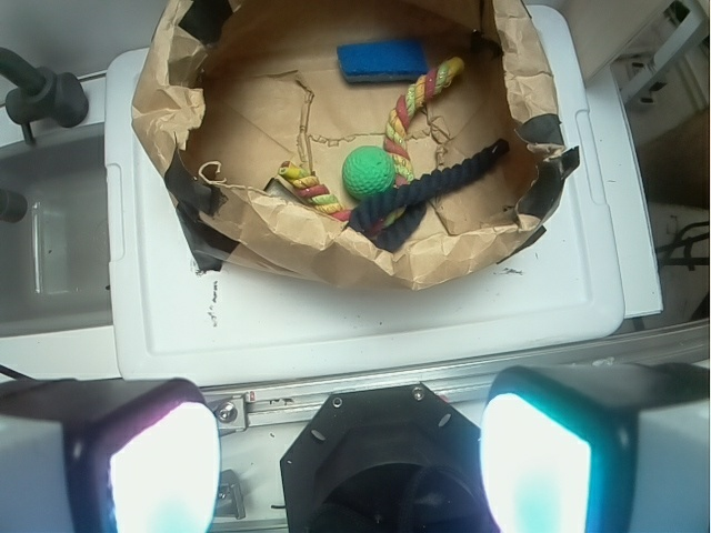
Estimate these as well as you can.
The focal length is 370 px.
What distance separates point (164, 297) from the camera? Give it in inches. A rough figure will do. Just the number.
11
What distance separates point (481, 62) from the camera? Give it in inches. A rough figure will do. Just the number.
12
What distance separates point (607, 61) from the camera? Give it in inches. A rough figure will do. Just the number.
10
What distance separates point (303, 96) from the camera? Give it in inches. A rough figure will do. Just the number.
12
What distance separates point (523, 176) from the camera? Give it in inches. A rough figure will do. Just the number.
11
